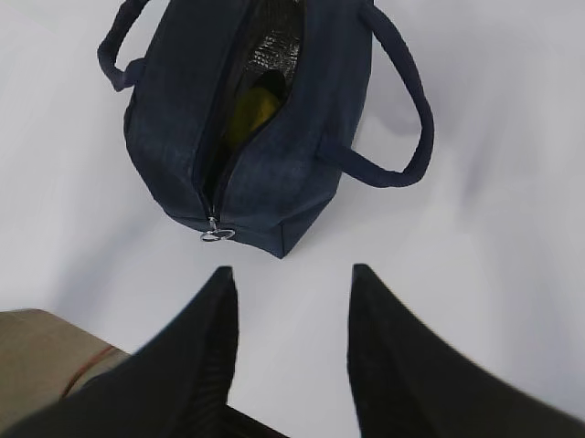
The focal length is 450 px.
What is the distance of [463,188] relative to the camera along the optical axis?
456 mm

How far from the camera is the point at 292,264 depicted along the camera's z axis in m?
0.441

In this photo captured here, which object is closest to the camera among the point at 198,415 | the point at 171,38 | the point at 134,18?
the point at 198,415

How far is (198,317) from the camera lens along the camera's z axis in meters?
0.090

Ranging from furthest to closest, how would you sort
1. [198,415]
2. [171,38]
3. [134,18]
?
[134,18] > [171,38] > [198,415]

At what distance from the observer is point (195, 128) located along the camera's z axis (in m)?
0.298

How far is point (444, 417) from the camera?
0.193 ft

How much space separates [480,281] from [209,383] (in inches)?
15.67

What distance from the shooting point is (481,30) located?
50.5 cm

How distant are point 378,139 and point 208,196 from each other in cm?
21.7

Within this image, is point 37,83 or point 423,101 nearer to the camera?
point 423,101

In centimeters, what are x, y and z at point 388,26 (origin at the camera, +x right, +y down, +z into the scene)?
(7.0, -13.0, 33.2)

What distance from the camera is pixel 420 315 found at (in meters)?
0.423

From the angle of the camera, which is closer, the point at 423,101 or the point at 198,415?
the point at 198,415

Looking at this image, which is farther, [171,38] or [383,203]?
[383,203]

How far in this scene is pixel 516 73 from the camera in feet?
1.606

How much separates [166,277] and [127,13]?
24.4cm

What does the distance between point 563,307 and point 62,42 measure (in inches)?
23.30

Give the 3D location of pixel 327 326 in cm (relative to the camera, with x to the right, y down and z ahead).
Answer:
(3.2, 11.7, 42.3)

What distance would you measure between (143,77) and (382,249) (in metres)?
0.270

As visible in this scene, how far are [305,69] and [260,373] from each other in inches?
10.72

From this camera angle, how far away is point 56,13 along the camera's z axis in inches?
20.67

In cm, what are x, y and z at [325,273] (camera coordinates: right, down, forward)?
(3.1, 6.9, 43.7)
